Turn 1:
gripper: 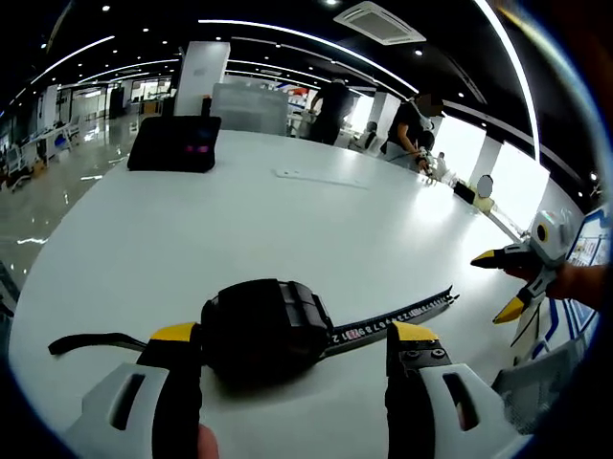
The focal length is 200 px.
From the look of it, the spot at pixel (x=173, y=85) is 358 centimetres from the camera.
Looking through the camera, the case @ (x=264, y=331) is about 9 centimetres away.
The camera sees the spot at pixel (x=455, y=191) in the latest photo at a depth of 153 centimetres.
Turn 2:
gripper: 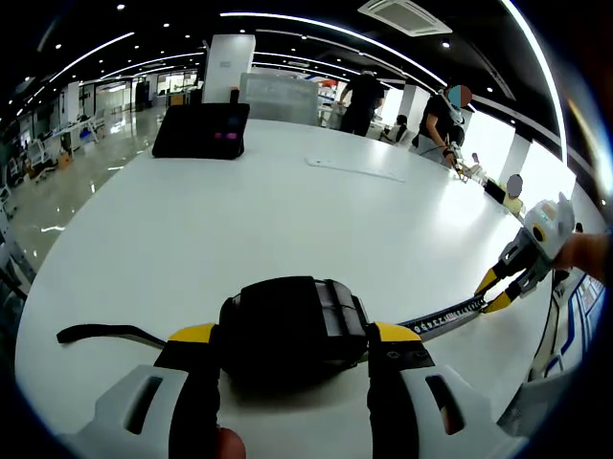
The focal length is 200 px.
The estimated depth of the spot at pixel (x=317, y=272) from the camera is 22 centimetres.
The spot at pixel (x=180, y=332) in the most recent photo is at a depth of 8 centimetres.
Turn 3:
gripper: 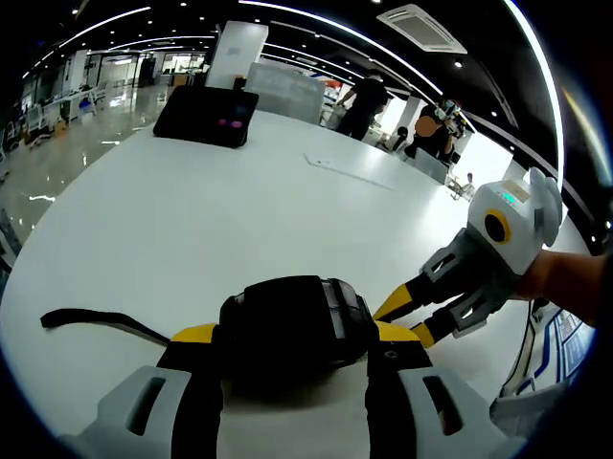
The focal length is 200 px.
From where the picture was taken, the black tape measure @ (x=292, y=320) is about 8 centimetres away.
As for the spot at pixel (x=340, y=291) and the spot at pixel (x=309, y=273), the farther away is the spot at pixel (x=309, y=273).
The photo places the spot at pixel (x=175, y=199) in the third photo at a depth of 23 centimetres.
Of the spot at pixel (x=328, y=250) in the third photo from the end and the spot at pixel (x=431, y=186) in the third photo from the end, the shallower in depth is the spot at pixel (x=328, y=250) in the third photo from the end.
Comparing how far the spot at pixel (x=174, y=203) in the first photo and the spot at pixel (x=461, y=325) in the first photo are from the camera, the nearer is the spot at pixel (x=461, y=325) in the first photo.
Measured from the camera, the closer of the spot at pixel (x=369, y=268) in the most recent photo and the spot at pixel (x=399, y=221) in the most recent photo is the spot at pixel (x=369, y=268) in the most recent photo.
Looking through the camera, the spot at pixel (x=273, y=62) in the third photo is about 450 centimetres away.
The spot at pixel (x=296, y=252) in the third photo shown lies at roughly 24 centimetres from the camera.
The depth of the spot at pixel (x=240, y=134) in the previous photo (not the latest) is 41 centimetres.
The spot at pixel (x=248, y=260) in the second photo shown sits 21 centimetres from the camera.
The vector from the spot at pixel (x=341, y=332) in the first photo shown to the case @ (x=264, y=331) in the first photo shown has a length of 12 centimetres.
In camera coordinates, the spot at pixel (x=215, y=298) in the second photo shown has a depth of 17 centimetres.
